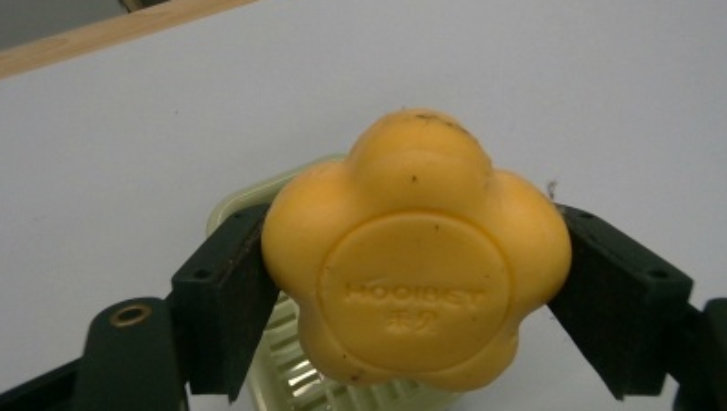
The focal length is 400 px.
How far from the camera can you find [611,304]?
73 mm

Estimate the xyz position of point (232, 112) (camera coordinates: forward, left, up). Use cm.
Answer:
(25.5, 8.4, 6.0)

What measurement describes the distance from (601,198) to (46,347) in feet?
0.955

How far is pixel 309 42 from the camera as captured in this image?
286 millimetres

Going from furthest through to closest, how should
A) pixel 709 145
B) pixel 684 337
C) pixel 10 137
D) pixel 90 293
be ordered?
pixel 10 137
pixel 709 145
pixel 90 293
pixel 684 337

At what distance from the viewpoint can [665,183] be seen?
0.217m

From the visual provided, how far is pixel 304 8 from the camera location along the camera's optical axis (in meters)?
0.305

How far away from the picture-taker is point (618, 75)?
25.8cm

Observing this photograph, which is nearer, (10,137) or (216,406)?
(216,406)

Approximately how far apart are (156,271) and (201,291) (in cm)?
16.1

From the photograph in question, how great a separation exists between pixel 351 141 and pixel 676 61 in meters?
0.225

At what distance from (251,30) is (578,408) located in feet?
1.004

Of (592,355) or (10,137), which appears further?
(10,137)

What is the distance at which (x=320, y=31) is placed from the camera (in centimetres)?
29.1

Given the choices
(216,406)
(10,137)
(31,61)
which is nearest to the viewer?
(216,406)

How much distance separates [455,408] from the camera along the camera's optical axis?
16.9 cm

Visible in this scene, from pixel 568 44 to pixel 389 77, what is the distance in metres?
0.129

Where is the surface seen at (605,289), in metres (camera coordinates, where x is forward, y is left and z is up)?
(0.074, -0.045, -0.016)

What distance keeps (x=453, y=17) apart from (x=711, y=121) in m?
0.177

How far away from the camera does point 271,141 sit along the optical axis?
0.243m

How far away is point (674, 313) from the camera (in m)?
0.066

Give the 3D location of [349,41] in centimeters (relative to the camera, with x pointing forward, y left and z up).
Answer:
(28.5, 1.0, 11.8)
